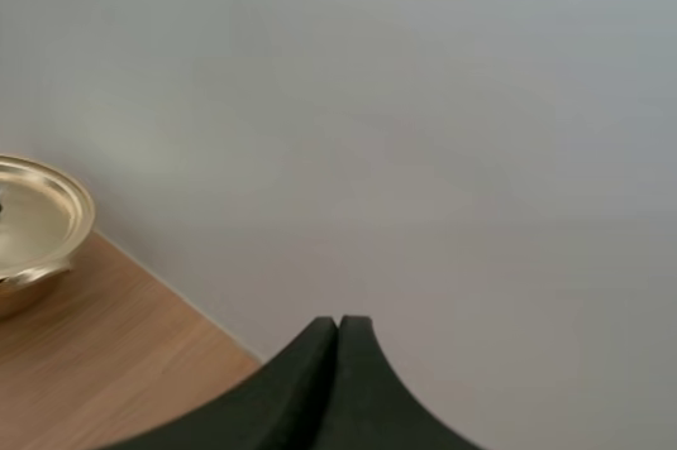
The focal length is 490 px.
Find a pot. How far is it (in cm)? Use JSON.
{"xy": [41, 210], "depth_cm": 43.8}
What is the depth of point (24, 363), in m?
0.404
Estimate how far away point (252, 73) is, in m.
0.393
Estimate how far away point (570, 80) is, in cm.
30.0
